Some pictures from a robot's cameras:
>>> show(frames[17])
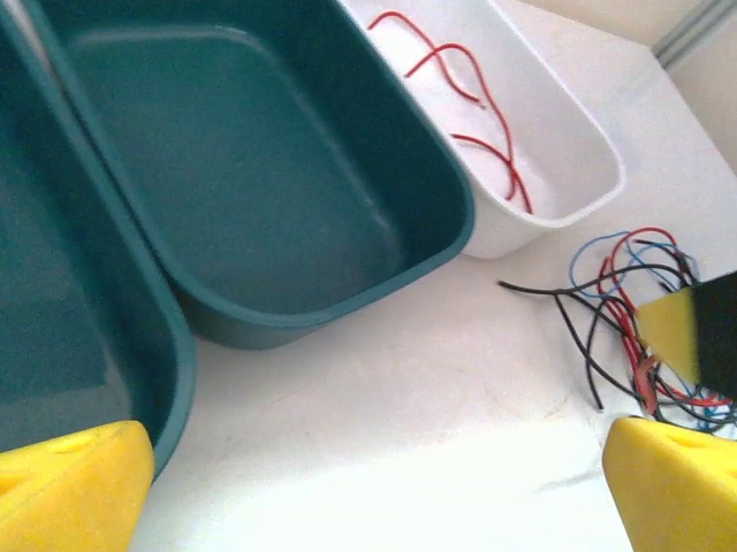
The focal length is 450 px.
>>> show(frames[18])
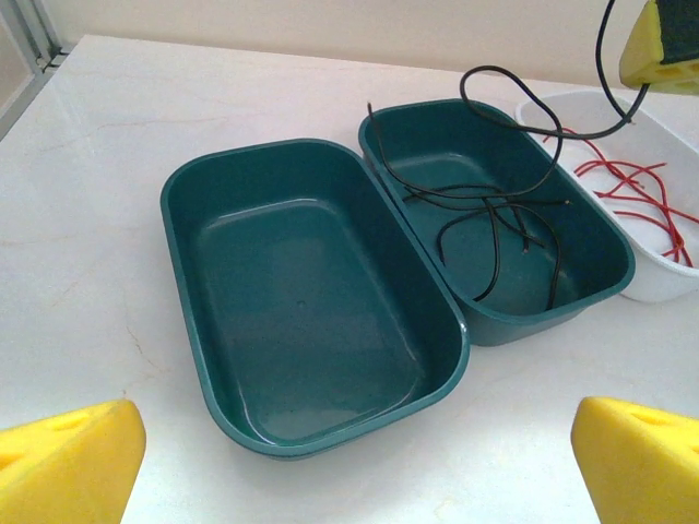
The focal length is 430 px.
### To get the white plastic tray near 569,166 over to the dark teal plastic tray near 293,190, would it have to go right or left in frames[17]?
Left

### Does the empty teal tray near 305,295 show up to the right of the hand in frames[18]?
Nope

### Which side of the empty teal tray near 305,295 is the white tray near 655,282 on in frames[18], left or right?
Right

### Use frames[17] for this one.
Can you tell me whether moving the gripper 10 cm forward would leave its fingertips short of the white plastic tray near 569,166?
Yep

